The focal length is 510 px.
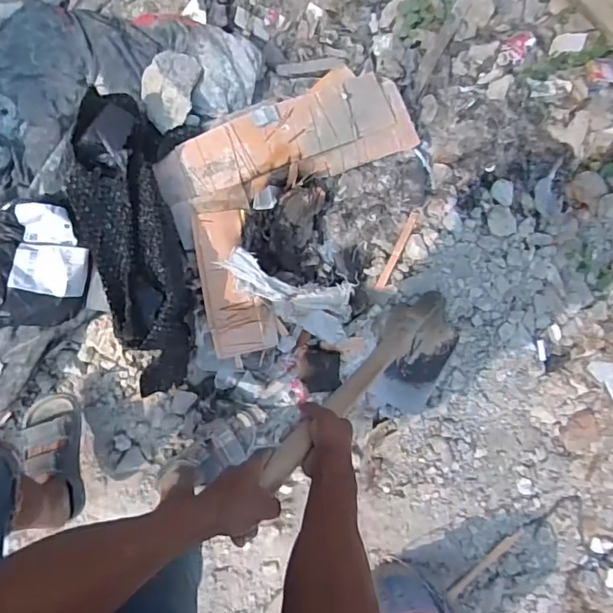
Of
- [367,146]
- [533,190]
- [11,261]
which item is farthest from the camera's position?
[533,190]

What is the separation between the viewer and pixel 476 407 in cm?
129.8

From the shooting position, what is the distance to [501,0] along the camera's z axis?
4.095 ft

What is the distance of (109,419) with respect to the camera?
1.19m

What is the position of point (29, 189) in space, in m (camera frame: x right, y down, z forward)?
(-0.562, -0.237, 1.025)

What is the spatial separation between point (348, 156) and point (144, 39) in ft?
1.63

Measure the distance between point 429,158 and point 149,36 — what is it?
0.68m

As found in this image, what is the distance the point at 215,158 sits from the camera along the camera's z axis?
1062 millimetres

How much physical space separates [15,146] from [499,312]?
3.776 ft

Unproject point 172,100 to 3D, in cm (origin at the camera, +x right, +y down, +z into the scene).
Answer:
(-27.4, -42.0, 103.2)

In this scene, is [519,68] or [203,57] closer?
[203,57]

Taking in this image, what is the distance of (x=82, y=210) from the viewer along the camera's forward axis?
0.91 metres

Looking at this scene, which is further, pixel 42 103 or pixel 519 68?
pixel 519 68

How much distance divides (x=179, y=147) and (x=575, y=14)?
41.37 inches

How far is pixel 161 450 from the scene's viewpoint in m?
1.21

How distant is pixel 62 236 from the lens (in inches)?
39.57

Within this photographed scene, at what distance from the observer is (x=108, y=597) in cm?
38.5

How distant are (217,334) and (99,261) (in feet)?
0.94

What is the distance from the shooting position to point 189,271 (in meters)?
1.07

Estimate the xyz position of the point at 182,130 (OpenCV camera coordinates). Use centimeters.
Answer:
(-26.1, -36.9, 105.9)

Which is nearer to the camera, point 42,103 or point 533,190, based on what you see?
point 42,103

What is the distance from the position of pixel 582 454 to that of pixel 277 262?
3.285 ft

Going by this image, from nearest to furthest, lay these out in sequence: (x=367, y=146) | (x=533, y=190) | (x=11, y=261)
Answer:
(x=11, y=261), (x=367, y=146), (x=533, y=190)
